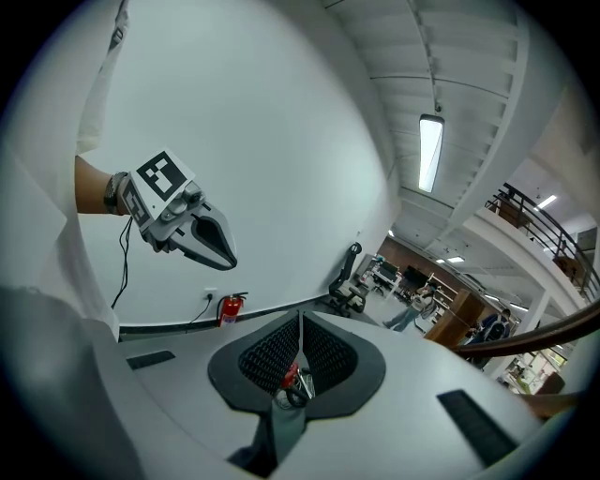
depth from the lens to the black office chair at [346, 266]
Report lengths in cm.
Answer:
Approximately 182.6 cm
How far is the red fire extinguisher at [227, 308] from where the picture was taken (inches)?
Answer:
Approximately 35.6 in
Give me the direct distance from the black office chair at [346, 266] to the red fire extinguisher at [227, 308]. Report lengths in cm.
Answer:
Approximately 147.3 cm
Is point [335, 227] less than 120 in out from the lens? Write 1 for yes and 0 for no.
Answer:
1
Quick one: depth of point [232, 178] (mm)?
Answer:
Approximately 639 mm
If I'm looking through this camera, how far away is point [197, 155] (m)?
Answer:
Approximately 0.483 m
